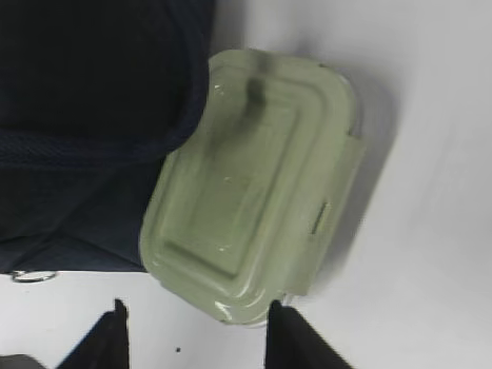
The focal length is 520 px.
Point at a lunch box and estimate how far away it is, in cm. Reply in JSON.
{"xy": [251, 179], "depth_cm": 27.5}
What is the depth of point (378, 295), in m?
0.29
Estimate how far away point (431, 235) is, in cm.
27.9
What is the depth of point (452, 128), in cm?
27.8
